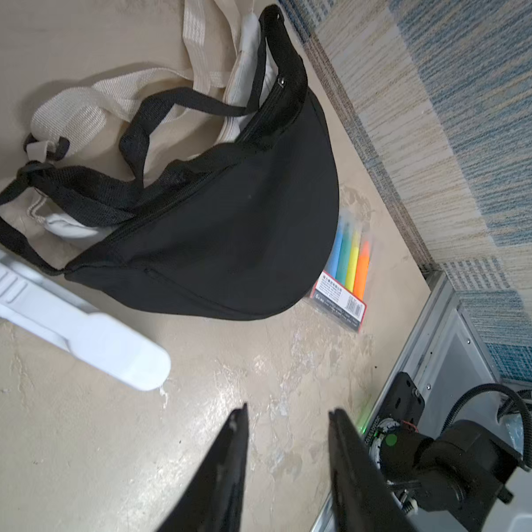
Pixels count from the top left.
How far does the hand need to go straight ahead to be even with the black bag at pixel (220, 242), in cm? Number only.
19.0
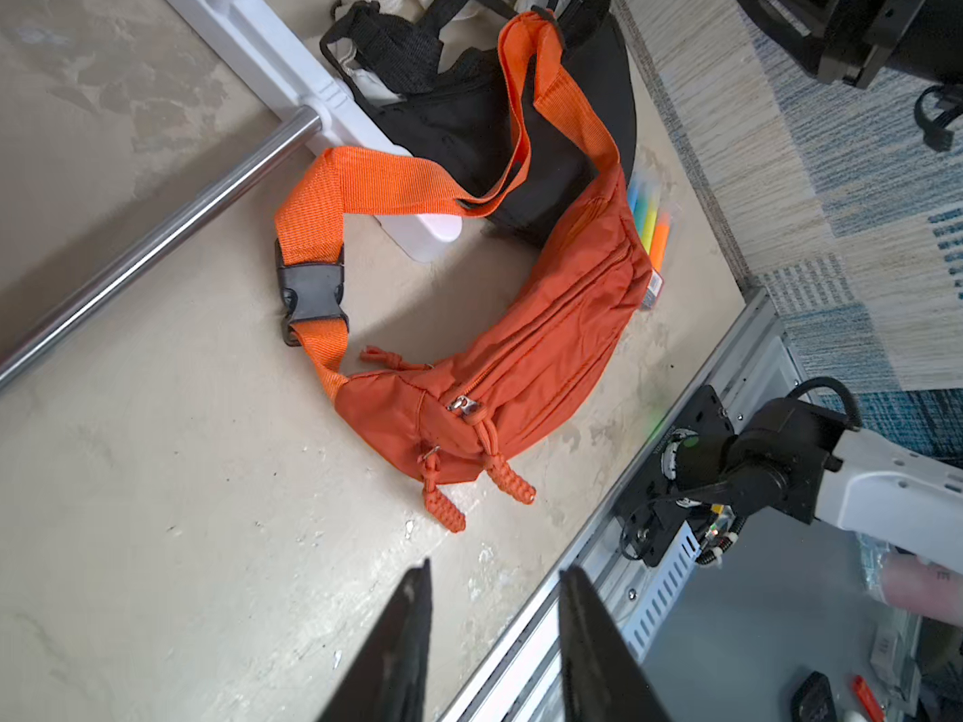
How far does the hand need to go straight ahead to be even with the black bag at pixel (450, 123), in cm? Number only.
30.3
